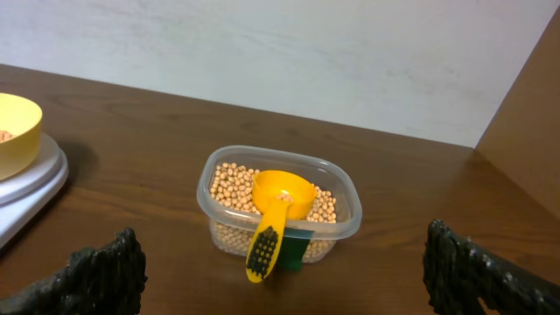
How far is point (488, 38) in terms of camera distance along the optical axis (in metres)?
0.573

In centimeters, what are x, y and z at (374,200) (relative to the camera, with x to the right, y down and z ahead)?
(14.4, 6.6, 42.2)

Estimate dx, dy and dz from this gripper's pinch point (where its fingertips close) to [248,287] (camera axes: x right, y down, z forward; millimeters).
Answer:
(-26, 87, 168)

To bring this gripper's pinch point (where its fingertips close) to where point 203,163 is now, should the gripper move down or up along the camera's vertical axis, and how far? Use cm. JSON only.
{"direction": "up", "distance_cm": 2.5}

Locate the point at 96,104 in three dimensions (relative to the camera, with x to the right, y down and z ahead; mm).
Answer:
(-316, -90, 493)

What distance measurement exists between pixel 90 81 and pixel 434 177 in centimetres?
69.4

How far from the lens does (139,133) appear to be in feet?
1.451

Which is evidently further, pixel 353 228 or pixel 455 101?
pixel 455 101

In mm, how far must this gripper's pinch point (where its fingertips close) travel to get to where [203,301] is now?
185

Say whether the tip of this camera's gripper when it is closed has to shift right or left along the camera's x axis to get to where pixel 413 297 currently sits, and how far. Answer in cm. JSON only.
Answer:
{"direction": "right", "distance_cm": 14.1}

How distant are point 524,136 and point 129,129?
75.9cm

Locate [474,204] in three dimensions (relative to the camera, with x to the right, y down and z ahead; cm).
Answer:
(33.6, 8.2, 47.8)

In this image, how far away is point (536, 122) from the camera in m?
0.562

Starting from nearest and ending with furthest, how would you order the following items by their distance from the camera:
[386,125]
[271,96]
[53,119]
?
1. [53,119]
2. [271,96]
3. [386,125]

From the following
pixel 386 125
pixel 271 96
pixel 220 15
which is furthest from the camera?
pixel 386 125

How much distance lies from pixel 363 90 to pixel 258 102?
229 mm

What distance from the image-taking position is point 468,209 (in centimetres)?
45.7

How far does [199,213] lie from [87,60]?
0.436 m

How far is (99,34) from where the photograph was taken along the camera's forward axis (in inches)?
20.68

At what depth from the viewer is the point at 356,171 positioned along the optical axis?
48.4 centimetres

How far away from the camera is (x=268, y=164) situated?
1.086 feet

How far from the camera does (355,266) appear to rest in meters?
0.309

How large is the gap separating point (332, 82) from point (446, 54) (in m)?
0.241

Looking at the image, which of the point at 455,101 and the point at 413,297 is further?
the point at 455,101

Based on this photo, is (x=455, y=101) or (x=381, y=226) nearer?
(x=381, y=226)

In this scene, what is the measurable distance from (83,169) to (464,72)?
71.9cm

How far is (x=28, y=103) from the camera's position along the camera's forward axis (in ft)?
0.958
